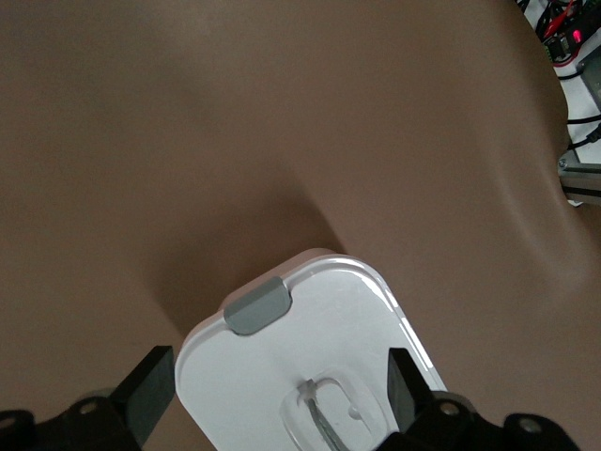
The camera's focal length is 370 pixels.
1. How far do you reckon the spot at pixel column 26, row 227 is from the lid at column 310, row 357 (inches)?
15.8
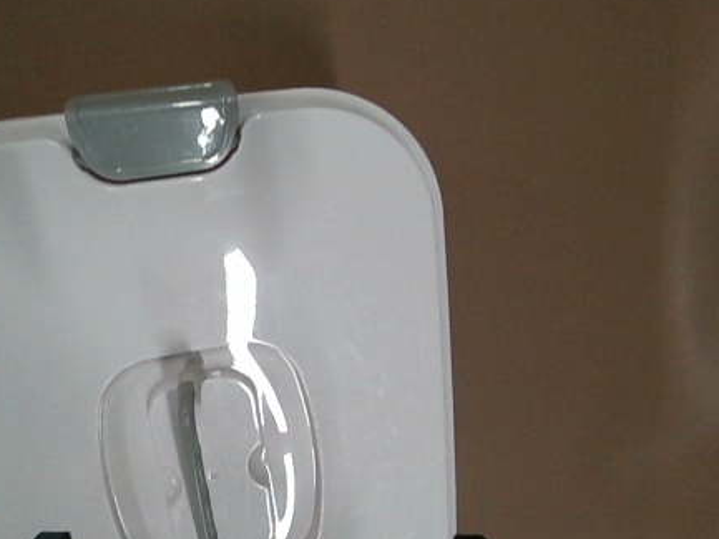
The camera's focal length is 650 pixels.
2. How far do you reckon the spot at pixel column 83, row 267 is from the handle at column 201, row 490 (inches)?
4.3
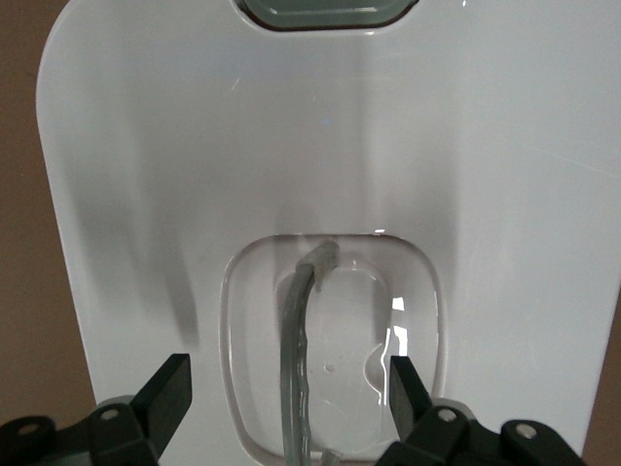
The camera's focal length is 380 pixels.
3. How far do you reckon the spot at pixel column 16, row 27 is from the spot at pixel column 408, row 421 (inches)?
14.4
